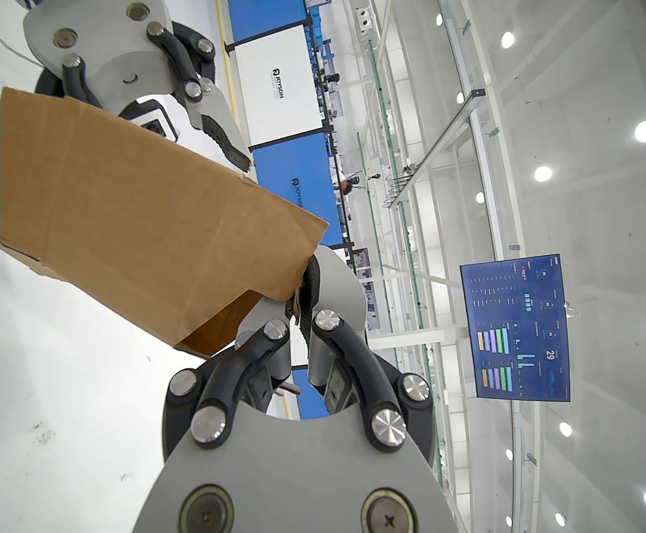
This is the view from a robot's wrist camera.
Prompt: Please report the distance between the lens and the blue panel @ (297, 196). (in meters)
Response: 3.07 meters

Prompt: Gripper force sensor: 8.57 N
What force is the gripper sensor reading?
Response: The gripper force sensor reads 8.57 N.

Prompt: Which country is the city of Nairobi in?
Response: Nairobi is in Kenya.

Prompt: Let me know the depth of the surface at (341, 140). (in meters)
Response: 4.82 meters

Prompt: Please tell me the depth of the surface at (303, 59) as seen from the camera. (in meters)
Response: 2.80 meters

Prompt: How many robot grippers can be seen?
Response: Two grippers

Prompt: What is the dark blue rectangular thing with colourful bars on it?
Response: It is a display screen showing charts.

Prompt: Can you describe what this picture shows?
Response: Two grey and black robot grippers are at a brown cardboard box in a bright indoor space, with blue and white panels and a hanging screen in the background.

